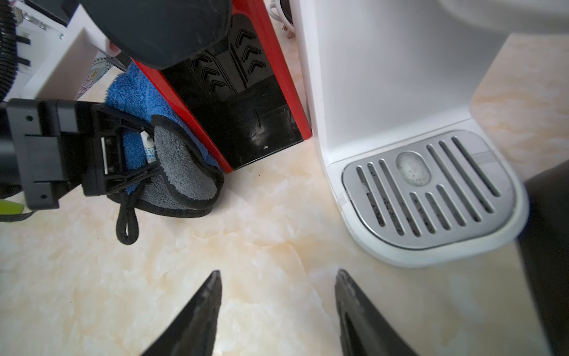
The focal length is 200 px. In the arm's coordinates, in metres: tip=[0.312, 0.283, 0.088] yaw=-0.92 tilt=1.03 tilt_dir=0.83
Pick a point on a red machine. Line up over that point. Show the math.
Red machine: pixel (246, 123)
Where the gripper would land: (305, 290)
Offset right in the picture: about -0.048 m
Offset up in the picture: about 0.141 m
Picture right, in the arm's axes = (cos(yaw), sin(yaw)) = (cos(-0.92), sin(-0.92)) = (0.606, -0.796)
Picture up, in the arm's axes = (-sin(yaw), cos(yaw)) = (0.796, 0.606)
Move = offset right * picture right + offset up * picture up = -0.048 * (0.606, -0.796) + 0.141 * (0.796, 0.606) = (0.083, 0.124) m
New position = tip + move = (0.312, 0.283) + (0.083, 0.124) = (0.395, 0.407) m
Distance to move = sqrt(0.083^2 + 0.124^2) = 0.149 m
Already lined up (within 0.02 m)? 0.149 >= 0.02, so no
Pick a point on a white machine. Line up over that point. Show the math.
White machine: pixel (385, 92)
Where the gripper would land: (305, 290)
Offset right in the picture: about 0.074 m
Offset up in the picture: about 0.111 m
Picture right, in the arm's axes = (cos(yaw), sin(yaw)) = (cos(-0.92), sin(-0.92)) = (0.606, -0.796)
Picture up, in the arm's axes = (-sin(yaw), cos(yaw)) = (0.796, 0.606)
Move = offset right * picture right + offset up * picture up = 0.074 * (0.606, -0.796) + 0.111 * (0.796, 0.606) = (0.133, 0.008) m
New position = tip + move = (0.312, 0.283) + (0.133, 0.008) = (0.445, 0.291) m
Distance to move = sqrt(0.133^2 + 0.008^2) = 0.133 m
Already lined up (within 0.02 m)? 0.133 >= 0.02, so no
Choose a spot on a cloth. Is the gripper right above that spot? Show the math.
Cloth: pixel (184, 172)
Where the gripper would land: (305, 290)
Offset right in the picture: about -0.084 m
Offset up in the picture: about 0.076 m
Picture right, in the arm's axes = (cos(yaw), sin(yaw)) = (cos(-0.92), sin(-0.92)) = (0.606, -0.796)
Picture up, in the arm's axes = (-sin(yaw), cos(yaw)) = (0.796, 0.606)
Move = offset right * picture right + offset up * picture up = -0.084 * (0.606, -0.796) + 0.076 * (0.796, 0.606) = (0.010, 0.113) m
New position = tip + move = (0.312, 0.283) + (0.010, 0.113) = (0.322, 0.396) m
Distance to move = sqrt(0.010^2 + 0.113^2) = 0.113 m
Lined up (within 0.02 m)? 0.113 >= 0.02, so no
